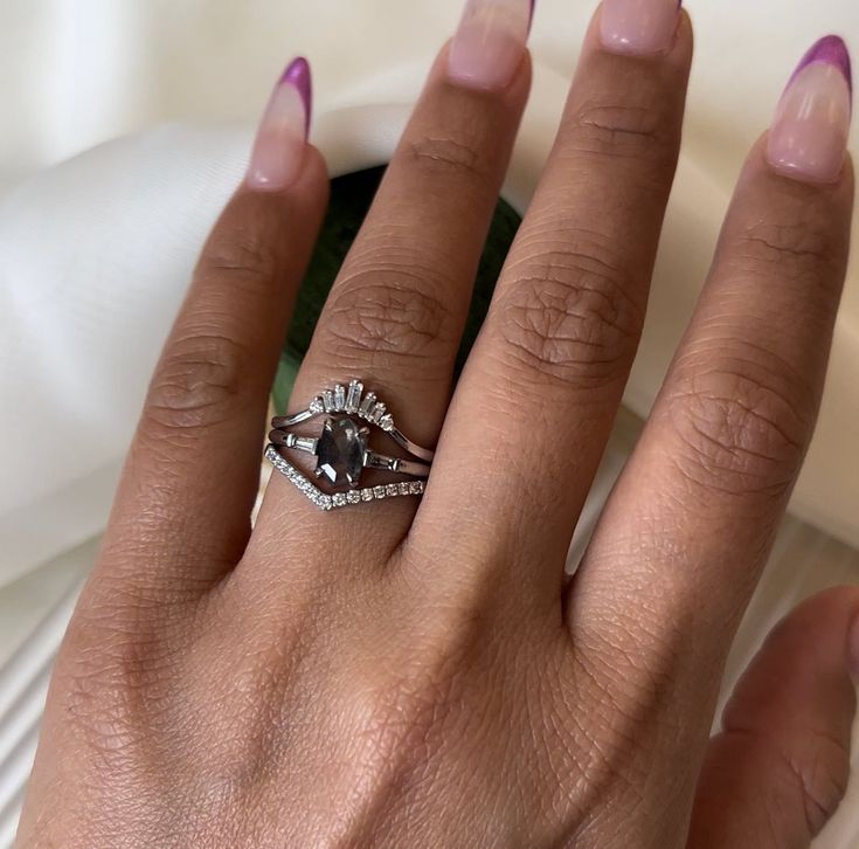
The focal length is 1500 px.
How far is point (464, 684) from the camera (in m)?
0.169
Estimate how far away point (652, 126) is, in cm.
18.8
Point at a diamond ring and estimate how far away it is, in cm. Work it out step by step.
Position in the image: (347, 448)
Opposite edges: (272, 429), (429, 469)
Size in pixels = sqrt((429 - 272)^2 + (469 - 429)^2) = 162 px
Real size ≈ 1.9 cm
Depth = focal length * real size / size in pixels = 1500 * 1.9 / 162 = 17.6 cm
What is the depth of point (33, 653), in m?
0.222
